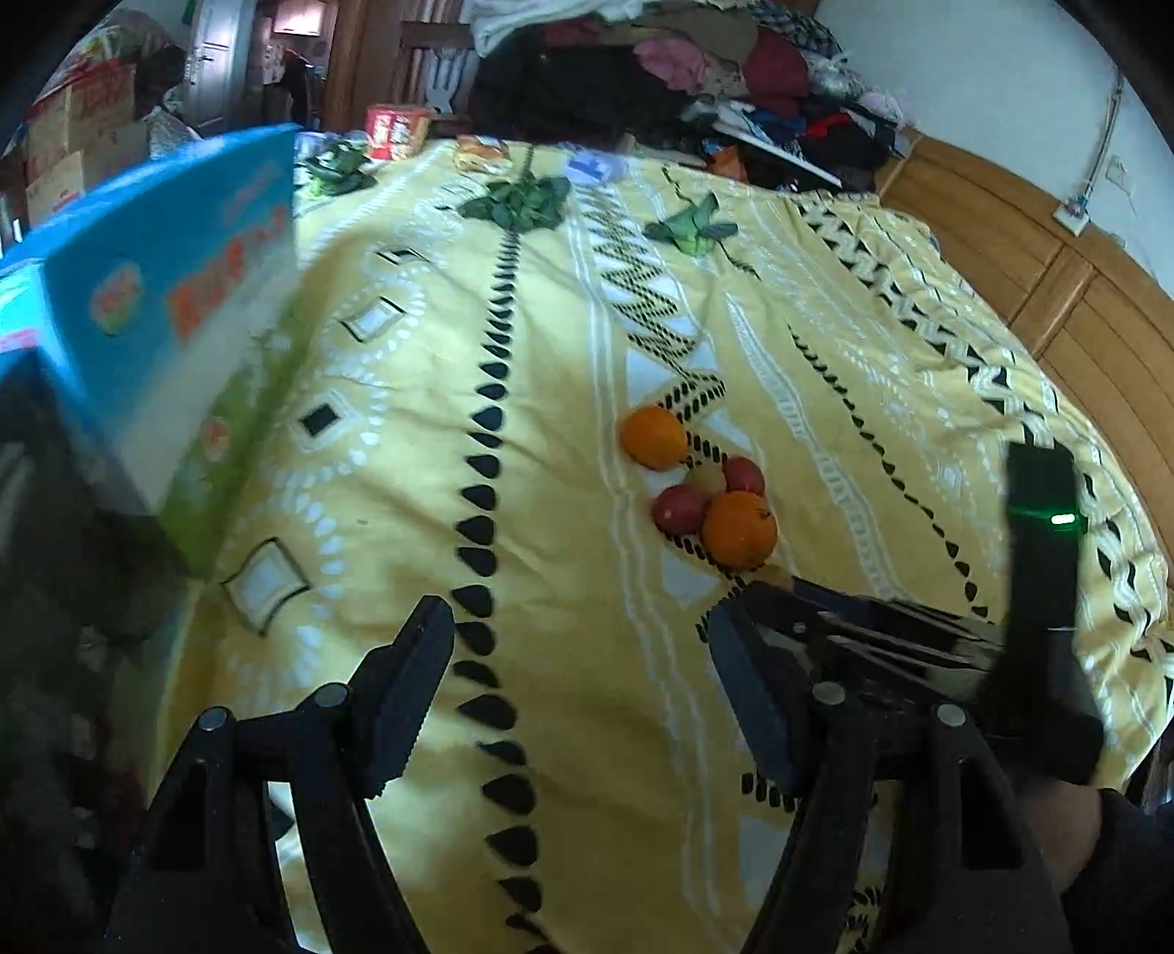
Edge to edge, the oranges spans 3 cm.
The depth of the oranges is 25 cm.
